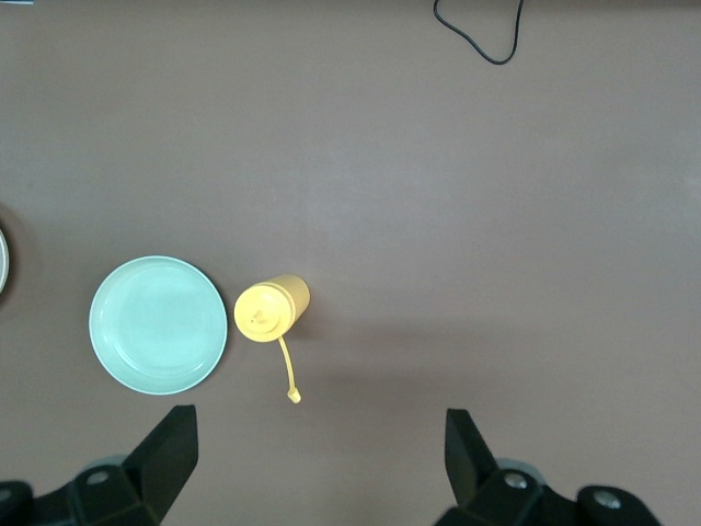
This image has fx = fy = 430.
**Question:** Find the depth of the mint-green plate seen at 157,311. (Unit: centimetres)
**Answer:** 61.3 cm.

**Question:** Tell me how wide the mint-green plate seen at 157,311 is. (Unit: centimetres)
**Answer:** 19.5 cm.

